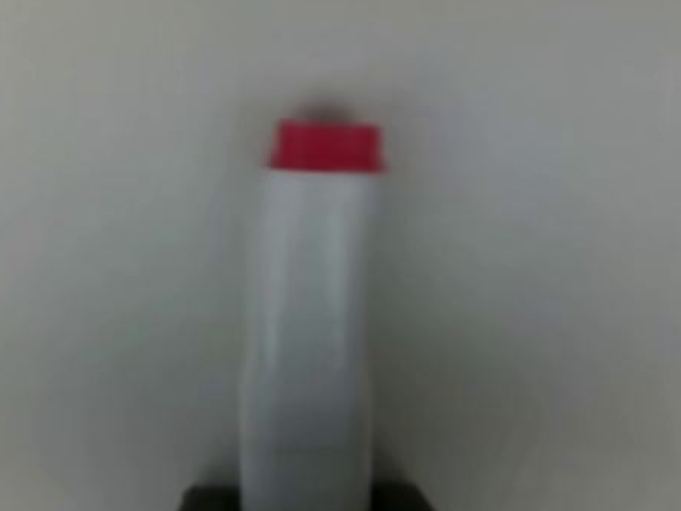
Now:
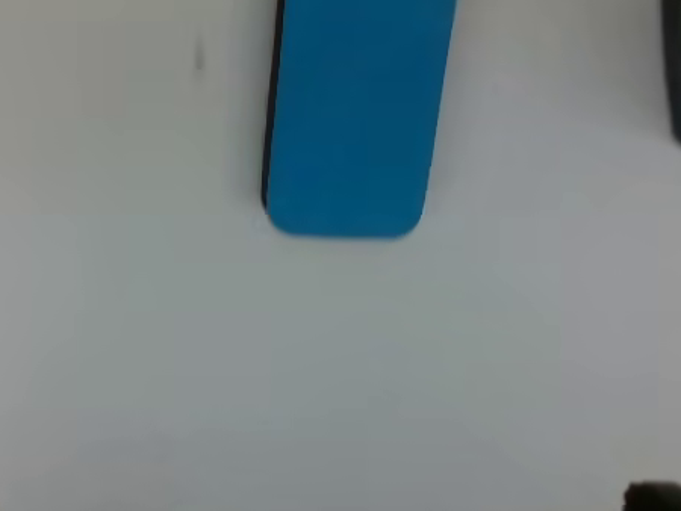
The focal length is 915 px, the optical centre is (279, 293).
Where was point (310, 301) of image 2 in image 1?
out of view
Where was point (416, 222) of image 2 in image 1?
out of view
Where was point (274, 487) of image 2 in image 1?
out of view
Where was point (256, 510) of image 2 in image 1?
out of view
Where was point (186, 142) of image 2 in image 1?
out of view
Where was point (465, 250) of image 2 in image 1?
out of view
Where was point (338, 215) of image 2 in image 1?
out of view
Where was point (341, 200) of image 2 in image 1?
out of view
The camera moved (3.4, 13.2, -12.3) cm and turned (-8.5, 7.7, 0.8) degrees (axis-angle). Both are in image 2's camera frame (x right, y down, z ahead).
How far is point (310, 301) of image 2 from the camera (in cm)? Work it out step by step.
In image 1: out of view, so can't triangulate
Depth by eye ≈ 28.6 cm
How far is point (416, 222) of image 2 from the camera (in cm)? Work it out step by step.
In image 1: out of view, so can't triangulate
Depth by eye ≈ 27.3 cm
